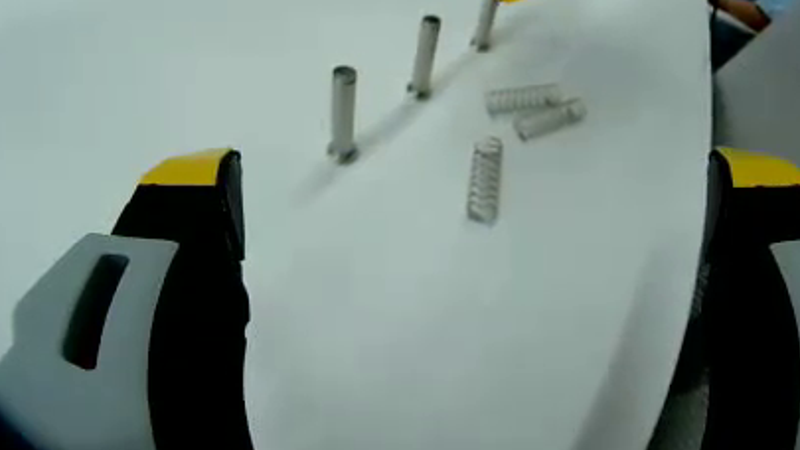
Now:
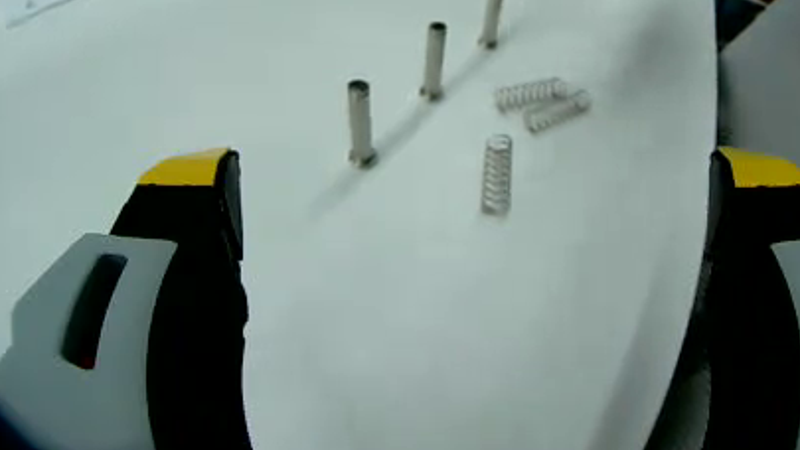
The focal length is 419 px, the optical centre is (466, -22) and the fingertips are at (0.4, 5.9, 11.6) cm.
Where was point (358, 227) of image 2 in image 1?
[336, 224]
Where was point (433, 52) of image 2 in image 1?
[424, 47]
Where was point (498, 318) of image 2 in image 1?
[483, 330]
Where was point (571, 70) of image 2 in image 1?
[565, 77]
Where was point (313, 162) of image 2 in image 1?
[292, 152]
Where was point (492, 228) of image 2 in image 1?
[479, 232]
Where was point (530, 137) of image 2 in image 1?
[520, 143]
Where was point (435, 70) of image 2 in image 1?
[425, 66]
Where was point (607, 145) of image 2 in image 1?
[598, 155]
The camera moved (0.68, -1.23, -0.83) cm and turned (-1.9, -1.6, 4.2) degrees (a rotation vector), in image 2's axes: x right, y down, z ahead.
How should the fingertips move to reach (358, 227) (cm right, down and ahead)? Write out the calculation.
In image 1: (336, 224)
Lens distortion: too large to triangulate
Estimated depth ~ 18.4 cm
Right of the camera ~ -5.6 cm
Down from the camera ~ 13.0 cm
Offset = (right, down, depth) - fingertips = (-5.6, 13.0, 18.4) - (0.4, 5.9, 11.6) = (-6.0, 7.1, 6.8) cm
Between the fingers? no
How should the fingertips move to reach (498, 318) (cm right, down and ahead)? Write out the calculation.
In image 1: (483, 330)
Lens distortion: too large to triangulate
Estimated depth ~ 14.6 cm
Right of the camera ~ 1.5 cm
Down from the camera ~ 15.8 cm
Offset = (right, down, depth) - fingertips = (1.5, 15.8, 14.6) - (0.4, 5.9, 11.6) = (1.1, 9.9, 3.0) cm
Between the fingers? no
